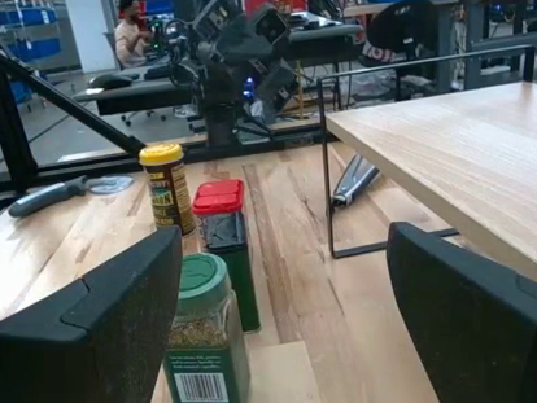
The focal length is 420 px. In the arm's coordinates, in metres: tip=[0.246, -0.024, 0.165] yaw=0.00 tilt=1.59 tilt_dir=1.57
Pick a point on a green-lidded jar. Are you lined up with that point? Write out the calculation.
Green-lidded jar: pixel (206, 362)
Going straight down, the gripper lands: below the picture
Error right in the picture: about -0.048 m
Error up in the picture: about 0.090 m
Picture right, in the arm's axes = (cos(yaw), sin(yaw)) = (cos(0.00), sin(0.00)) = (1.000, 0.000)
Picture up, in the arm's axes = (-sin(yaw), cos(yaw)) = (0.000, 1.000)
Move = error right * picture right + error up * picture up = -0.048 * (1.000, 0.000) + 0.090 * (0.000, 1.000) = (-0.048, 0.090) m
Goal = tip + move = (0.246, -0.024) + (-0.048, 0.090) = (0.198, 0.066) m
Distance to move = sqrt((-0.048)^2 + 0.090^2) = 0.102 m
Lined up (within 0.02 m)? 0.102 >= 0.02, so no
